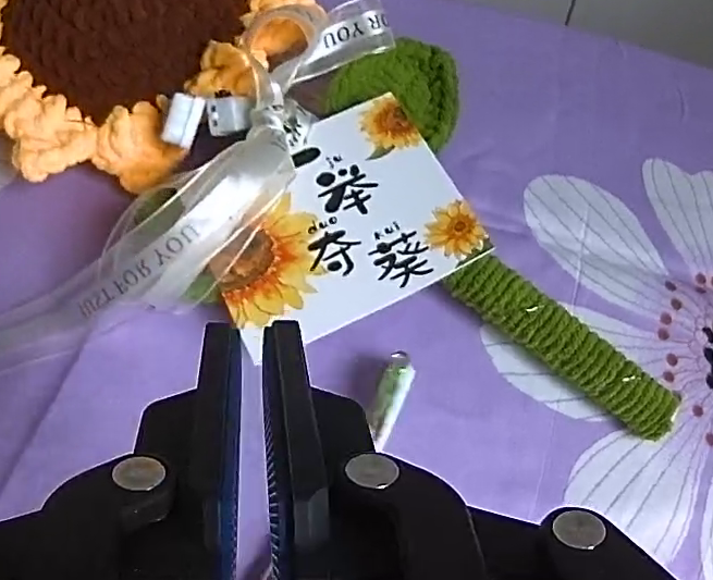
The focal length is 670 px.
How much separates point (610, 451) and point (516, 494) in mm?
46

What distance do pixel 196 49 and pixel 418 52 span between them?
11.6 centimetres

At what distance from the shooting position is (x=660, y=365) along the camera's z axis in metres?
0.289

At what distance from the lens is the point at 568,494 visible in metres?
0.257

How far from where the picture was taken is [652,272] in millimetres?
313

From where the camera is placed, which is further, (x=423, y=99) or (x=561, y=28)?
(x=561, y=28)

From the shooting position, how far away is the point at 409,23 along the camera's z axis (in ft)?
1.266

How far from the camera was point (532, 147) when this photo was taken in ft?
1.135

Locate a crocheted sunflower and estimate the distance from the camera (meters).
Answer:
(124, 10), 0.274 meters

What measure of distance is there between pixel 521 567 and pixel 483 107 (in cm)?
31.6

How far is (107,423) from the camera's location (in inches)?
9.95

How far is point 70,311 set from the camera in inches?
10.51

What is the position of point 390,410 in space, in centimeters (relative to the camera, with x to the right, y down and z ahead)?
(1.4, 4.7, 26.1)

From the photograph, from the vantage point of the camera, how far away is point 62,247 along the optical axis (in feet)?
0.954

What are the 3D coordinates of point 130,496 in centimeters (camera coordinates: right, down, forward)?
(-2.6, 2.6, 7.5)

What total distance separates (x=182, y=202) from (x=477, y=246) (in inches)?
4.73

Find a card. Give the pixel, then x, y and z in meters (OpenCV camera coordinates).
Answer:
[351,229], at (-0.002, -0.025, 0.277)

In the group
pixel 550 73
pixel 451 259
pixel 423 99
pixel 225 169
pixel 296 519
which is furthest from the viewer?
pixel 550 73

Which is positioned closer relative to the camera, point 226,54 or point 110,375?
point 110,375
